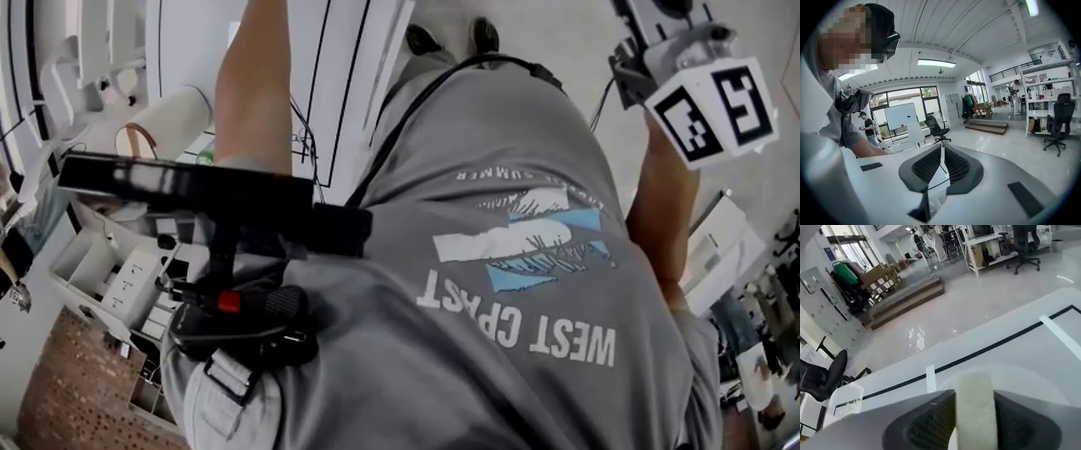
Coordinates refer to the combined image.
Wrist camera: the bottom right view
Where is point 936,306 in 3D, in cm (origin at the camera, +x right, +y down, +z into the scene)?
(-6.7, -53.8, 219.2)

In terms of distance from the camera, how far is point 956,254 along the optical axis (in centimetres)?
343.5

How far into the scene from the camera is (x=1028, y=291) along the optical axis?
4.734 feet

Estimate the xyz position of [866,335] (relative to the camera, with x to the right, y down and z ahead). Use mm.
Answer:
(-1665, -24, 2740)

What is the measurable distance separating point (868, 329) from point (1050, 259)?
4428 mm

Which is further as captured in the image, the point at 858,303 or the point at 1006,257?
the point at 858,303

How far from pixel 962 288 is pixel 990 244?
3.775 feet

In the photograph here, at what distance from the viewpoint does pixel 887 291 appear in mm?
3401

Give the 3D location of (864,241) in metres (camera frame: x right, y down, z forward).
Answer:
(-3.820, -4.409, 4.856)

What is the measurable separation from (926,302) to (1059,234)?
4.449 m

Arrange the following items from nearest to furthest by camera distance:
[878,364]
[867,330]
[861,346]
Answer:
1. [878,364]
2. [861,346]
3. [867,330]

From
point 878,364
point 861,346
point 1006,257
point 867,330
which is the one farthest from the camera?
point 867,330

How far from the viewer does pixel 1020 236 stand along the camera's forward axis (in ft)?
4.444

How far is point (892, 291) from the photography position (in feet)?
10.895

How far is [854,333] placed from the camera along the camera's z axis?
8.515ft

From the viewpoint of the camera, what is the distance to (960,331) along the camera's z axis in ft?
5.045

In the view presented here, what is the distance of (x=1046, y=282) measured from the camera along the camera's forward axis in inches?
55.20

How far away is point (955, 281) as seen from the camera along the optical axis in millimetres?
2635

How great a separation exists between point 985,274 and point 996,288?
0.680 m

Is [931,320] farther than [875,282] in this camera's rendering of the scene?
No

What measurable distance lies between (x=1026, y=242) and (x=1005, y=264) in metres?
0.970

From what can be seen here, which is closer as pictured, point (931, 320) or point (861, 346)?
point (931, 320)

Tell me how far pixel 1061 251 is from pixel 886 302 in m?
4.534
